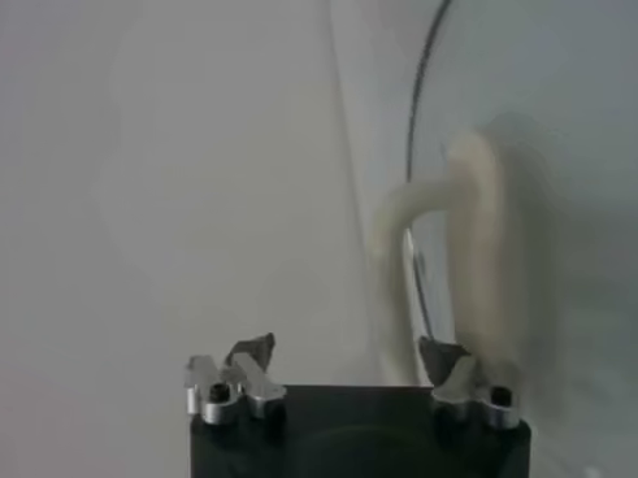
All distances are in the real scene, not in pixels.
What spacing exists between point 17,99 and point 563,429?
571 mm

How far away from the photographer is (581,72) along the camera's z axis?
135mm

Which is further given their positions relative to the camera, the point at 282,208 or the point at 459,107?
the point at 282,208

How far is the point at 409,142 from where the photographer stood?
0.296 metres

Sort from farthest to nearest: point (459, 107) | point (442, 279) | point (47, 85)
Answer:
point (47, 85)
point (442, 279)
point (459, 107)

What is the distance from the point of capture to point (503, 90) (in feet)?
0.582

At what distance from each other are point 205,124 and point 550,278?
16.04 inches

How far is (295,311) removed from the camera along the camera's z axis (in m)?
0.534

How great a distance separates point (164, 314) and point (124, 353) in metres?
0.070

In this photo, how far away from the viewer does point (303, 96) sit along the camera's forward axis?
1.594ft

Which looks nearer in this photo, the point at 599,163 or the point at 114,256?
the point at 599,163

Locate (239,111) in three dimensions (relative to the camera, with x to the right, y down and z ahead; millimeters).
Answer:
(-90, -145, 488)

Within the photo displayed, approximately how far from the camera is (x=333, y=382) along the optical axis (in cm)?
55.5

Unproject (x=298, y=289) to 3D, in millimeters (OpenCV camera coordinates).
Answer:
(-25, 62, 529)

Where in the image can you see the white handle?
(467, 233)

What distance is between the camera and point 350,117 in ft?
1.509

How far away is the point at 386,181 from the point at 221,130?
0.222 m

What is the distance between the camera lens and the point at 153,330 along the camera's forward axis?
1.721 ft
